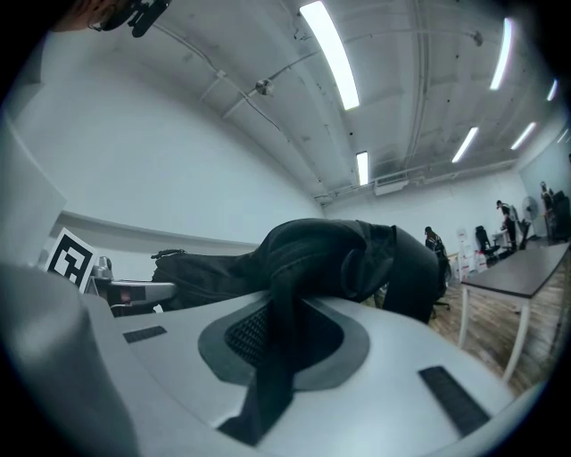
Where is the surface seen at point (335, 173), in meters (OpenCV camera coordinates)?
(1.247, -1.328, 3.166)

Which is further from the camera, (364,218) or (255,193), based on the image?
(364,218)

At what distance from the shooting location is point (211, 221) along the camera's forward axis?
3.625ft

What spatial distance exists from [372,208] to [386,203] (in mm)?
462

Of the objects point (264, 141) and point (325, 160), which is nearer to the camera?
point (264, 141)

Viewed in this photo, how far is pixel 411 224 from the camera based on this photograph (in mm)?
2953

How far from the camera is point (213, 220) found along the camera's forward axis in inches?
44.30

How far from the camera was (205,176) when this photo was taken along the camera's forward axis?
112.2 centimetres

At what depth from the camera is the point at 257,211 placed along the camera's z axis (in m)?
1.66

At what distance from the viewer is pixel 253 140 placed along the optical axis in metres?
1.91

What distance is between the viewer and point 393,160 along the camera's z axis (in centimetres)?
271.5

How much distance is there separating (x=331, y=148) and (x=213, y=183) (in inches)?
91.33

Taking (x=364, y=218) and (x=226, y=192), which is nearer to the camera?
(x=226, y=192)

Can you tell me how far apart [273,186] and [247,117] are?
1.09m

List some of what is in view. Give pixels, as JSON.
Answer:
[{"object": "bag", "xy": [331, 249]}]

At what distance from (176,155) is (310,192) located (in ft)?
10.43

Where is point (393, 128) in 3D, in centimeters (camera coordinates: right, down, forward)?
(211.0, -191.1, 187.2)

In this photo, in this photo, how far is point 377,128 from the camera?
192.1 centimetres
